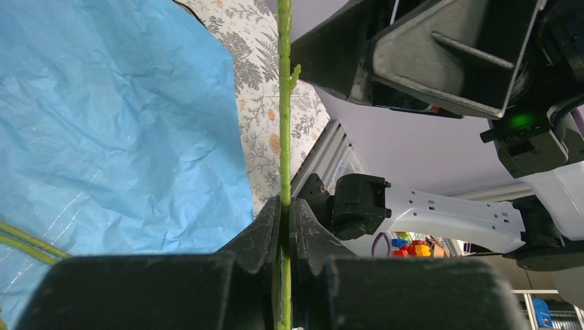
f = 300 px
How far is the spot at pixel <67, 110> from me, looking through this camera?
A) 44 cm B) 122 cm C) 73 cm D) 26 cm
D
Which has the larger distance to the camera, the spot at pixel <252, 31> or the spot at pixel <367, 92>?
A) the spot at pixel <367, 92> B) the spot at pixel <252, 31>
B
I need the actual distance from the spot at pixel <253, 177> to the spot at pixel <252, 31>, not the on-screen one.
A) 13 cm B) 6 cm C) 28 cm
C
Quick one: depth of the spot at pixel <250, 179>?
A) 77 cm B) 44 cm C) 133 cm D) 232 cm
B
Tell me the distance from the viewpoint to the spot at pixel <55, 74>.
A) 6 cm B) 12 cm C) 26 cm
C
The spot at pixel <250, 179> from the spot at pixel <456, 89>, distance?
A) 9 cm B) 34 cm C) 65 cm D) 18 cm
B
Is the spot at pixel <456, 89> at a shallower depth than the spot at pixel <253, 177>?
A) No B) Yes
B
